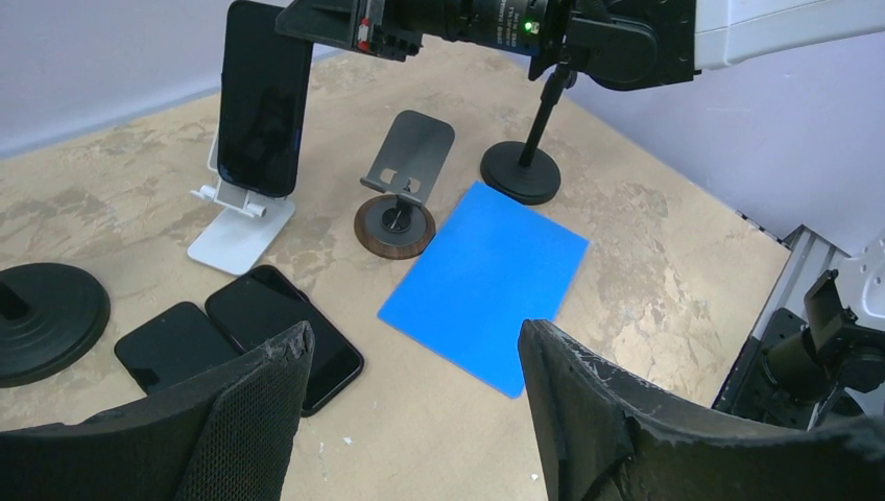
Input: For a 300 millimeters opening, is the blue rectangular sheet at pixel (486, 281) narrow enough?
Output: yep
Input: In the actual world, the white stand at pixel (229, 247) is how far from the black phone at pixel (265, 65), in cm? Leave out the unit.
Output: 18.9
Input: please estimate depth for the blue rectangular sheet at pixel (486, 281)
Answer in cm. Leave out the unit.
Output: 49.7
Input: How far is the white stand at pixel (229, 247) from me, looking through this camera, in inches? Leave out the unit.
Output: 17.9
